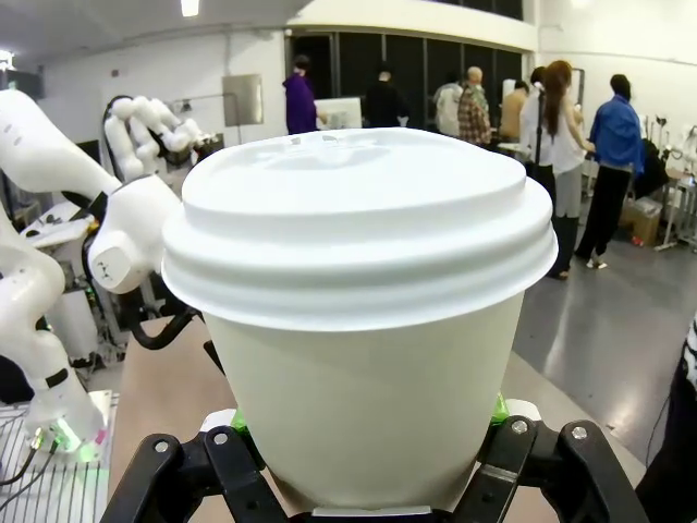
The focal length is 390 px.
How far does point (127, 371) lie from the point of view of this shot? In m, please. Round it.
Measured from the camera, point (127, 371) is 0.7m away.
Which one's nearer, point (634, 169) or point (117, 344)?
Of the two, point (634, 169) and point (117, 344), the one nearest the camera is point (117, 344).
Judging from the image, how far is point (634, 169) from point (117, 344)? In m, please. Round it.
A string stretched from point (634, 169) to point (117, 344) would measure 3.9m.
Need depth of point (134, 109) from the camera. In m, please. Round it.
From the viewpoint of this photo, point (134, 109) is 1.7m away.
